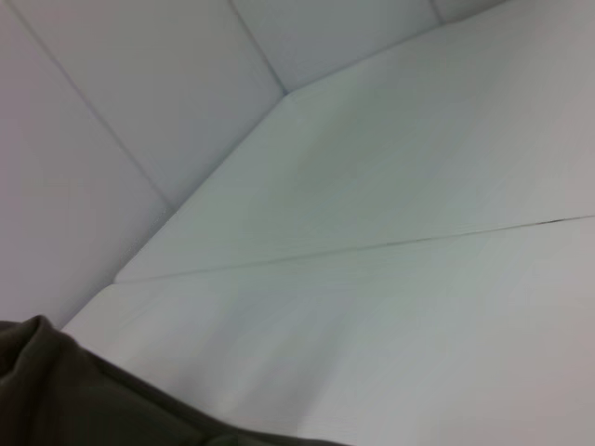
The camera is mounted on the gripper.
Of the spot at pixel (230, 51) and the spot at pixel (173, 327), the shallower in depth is the spot at pixel (173, 327).
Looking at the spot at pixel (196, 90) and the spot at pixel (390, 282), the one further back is the spot at pixel (196, 90).
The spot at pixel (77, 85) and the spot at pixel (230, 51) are 32.7 cm apart.
